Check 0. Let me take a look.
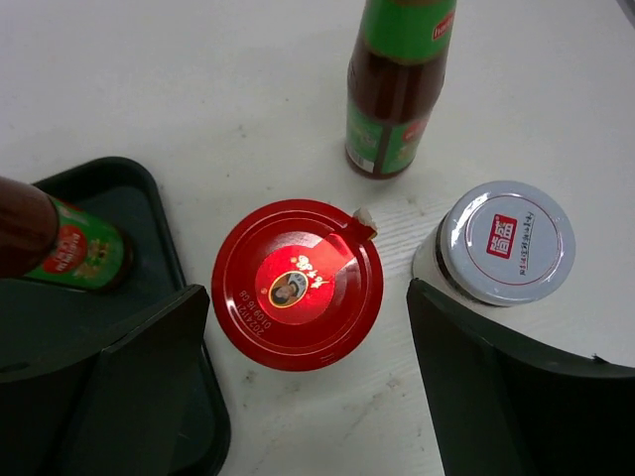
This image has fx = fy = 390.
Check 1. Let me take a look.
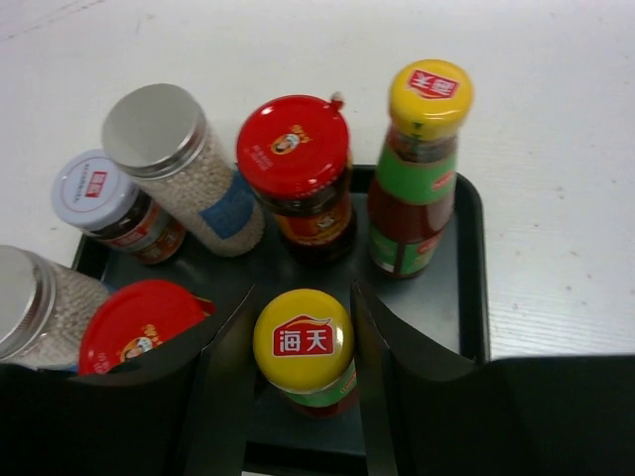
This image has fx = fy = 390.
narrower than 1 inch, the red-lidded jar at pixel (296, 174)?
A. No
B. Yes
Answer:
A
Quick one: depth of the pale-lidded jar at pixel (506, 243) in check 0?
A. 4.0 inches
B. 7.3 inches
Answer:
B
